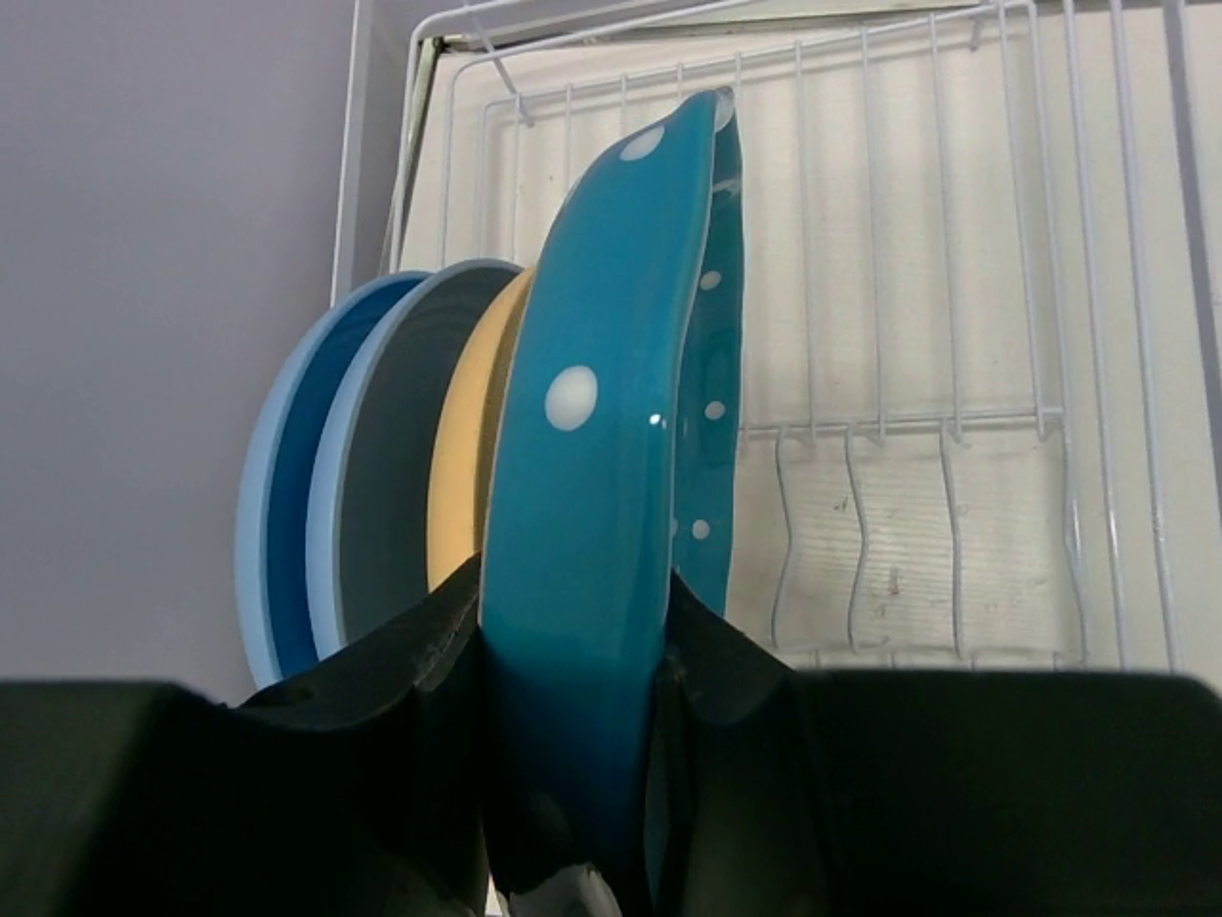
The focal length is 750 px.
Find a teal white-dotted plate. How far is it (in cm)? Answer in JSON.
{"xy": [613, 478], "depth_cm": 8.5}
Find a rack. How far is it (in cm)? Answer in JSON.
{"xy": [982, 438], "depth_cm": 33.1}
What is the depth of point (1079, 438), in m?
0.319
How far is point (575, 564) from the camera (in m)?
0.086
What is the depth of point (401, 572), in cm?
20.6
